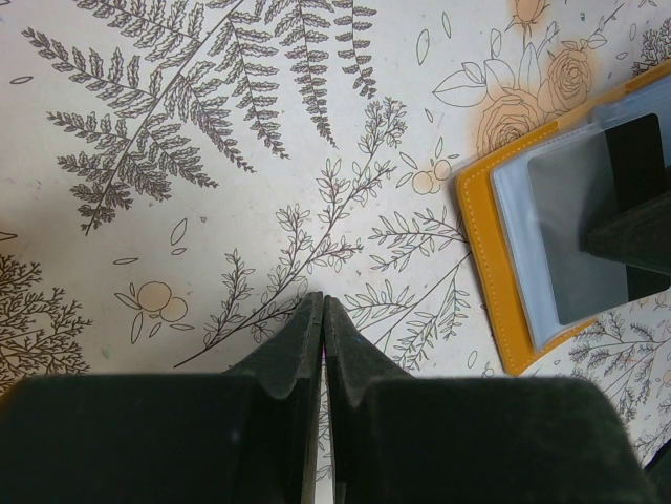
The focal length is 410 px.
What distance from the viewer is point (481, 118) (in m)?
0.166

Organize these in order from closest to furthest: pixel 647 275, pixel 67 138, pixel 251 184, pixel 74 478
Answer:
pixel 74 478, pixel 67 138, pixel 251 184, pixel 647 275

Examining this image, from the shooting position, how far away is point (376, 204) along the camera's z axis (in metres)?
0.154

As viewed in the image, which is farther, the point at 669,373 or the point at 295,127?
the point at 669,373

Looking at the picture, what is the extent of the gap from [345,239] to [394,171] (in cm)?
3.2

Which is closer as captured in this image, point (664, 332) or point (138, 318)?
point (138, 318)

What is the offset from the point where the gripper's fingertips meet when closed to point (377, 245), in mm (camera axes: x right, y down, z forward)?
(21, -22, 8)

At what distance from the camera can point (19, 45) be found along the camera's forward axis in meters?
0.107

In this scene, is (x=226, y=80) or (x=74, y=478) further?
(x=226, y=80)

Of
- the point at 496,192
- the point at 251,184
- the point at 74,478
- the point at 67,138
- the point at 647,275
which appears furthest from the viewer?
the point at 647,275

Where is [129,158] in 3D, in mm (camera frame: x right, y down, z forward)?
(-59, -29, 121)

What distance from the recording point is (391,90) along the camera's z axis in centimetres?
14.9

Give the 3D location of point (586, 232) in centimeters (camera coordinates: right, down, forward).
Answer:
(11.6, -1.0, 18.2)

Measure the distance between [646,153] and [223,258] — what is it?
0.178 metres

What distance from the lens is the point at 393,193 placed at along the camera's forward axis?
0.513ft

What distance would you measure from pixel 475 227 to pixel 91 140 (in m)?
0.139

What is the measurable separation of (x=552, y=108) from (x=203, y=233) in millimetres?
157

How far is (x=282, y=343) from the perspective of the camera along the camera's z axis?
96mm

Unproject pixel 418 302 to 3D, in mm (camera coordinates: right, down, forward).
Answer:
(38, 20, 170)

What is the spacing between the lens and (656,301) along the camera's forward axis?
9.16 inches

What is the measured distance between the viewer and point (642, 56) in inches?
7.65

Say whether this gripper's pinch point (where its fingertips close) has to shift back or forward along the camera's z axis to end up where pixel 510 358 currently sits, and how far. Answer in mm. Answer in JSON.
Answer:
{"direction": "forward", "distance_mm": 42}

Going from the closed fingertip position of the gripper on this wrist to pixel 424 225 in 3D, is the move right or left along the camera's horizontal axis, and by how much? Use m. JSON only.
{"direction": "right", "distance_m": 0.040}

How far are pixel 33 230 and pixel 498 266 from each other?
16.9cm

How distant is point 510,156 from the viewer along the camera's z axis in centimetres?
16.7

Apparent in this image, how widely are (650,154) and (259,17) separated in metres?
0.167

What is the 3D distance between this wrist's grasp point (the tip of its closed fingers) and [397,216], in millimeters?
45
